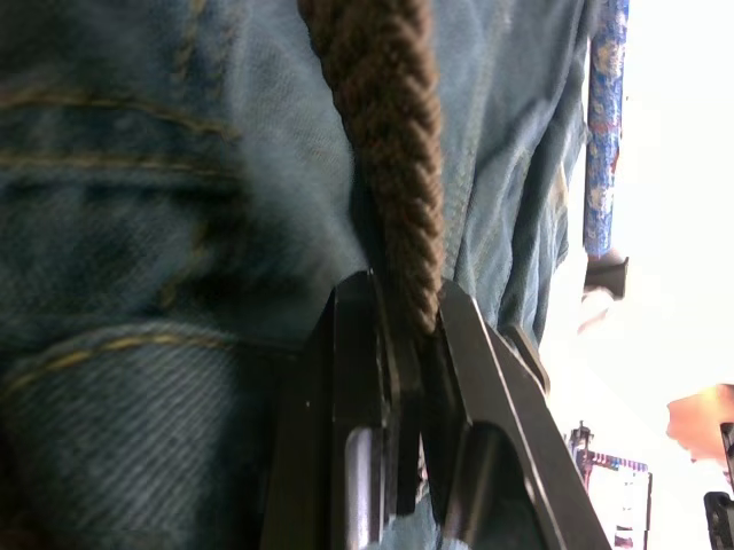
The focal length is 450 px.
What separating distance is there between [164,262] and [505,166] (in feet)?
0.593

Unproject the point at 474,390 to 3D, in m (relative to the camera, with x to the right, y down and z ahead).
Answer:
(0.015, 0.016, 0.061)

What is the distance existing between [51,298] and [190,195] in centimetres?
2.6

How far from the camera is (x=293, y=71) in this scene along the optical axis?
9.8 centimetres

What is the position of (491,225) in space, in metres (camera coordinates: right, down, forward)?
(0.058, -0.020, 0.202)

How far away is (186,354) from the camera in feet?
0.232

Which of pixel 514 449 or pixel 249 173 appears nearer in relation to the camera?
pixel 514 449

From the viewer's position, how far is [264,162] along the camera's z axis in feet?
0.294

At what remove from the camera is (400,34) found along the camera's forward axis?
0.060 metres

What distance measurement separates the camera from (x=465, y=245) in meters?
0.182

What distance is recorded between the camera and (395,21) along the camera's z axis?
0.198 ft

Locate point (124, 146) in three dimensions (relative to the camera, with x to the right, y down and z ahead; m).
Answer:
(-0.036, -0.019, 0.069)

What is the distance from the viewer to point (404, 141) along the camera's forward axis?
6.6cm

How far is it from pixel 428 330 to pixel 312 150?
53 mm

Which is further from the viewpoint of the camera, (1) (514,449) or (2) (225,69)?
(2) (225,69)

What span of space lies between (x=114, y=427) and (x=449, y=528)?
0.165 feet

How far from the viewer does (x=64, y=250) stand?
65 mm

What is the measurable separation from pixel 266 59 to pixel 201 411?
0.068 m

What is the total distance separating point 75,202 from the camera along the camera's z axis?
2.62 inches
